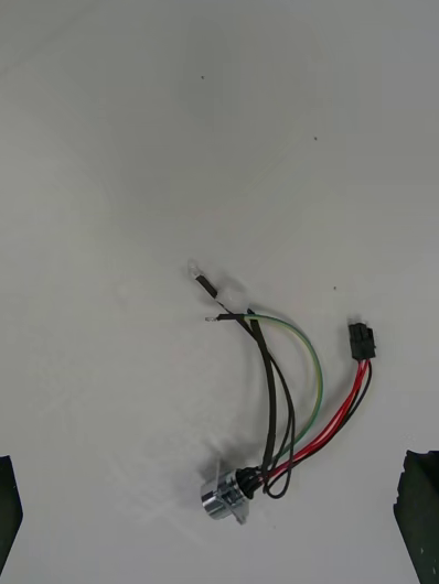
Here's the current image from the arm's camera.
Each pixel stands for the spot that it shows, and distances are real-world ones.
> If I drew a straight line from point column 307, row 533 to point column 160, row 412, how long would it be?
~14.2 centimeters
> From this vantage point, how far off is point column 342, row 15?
~30.7 centimeters
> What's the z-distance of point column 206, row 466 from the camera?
~31.9 centimeters
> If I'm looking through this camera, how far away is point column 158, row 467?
~31.6 centimeters
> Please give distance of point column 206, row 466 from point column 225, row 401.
~4.9 centimeters
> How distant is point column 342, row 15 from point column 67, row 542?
~43.2 centimeters
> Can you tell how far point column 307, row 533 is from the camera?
~32.6 centimeters
